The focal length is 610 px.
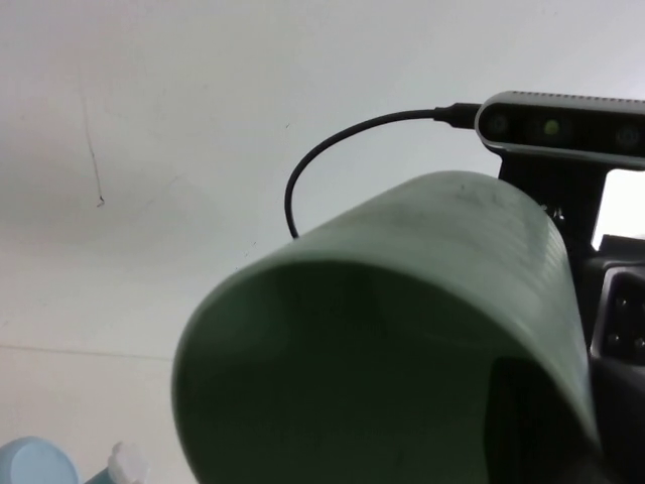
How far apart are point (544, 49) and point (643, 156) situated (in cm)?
31.3

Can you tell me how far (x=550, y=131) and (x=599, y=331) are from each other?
8.5cm

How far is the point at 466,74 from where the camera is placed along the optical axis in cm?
50.5

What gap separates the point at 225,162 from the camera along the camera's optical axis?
0.509 metres

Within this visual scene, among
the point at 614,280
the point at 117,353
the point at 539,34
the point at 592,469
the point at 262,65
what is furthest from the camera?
the point at 117,353

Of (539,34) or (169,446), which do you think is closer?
(539,34)

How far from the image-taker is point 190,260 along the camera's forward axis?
0.600 m

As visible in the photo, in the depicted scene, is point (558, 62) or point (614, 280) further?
point (558, 62)

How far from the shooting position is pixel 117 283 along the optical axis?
0.593 metres

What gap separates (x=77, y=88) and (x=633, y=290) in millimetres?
357

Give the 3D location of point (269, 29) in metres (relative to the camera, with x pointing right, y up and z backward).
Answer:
(-0.033, 0.151, -0.418)

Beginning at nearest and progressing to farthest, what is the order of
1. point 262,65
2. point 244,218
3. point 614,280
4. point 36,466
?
point 614,280
point 36,466
point 262,65
point 244,218

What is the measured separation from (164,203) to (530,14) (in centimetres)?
33.3

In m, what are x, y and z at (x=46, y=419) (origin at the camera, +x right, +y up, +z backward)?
(-0.262, -0.164, -0.592)

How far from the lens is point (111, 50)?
0.396 metres

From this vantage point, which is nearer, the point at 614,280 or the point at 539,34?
the point at 614,280

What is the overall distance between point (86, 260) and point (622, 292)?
469mm

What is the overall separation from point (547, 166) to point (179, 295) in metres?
0.466

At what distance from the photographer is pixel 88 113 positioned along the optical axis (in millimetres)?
424

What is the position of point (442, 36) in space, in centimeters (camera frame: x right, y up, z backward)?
(9.5, 16.3, -46.8)

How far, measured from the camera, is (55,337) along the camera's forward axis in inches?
24.63

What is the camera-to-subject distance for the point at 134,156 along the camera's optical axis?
470 millimetres

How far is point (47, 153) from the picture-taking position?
0.441 metres
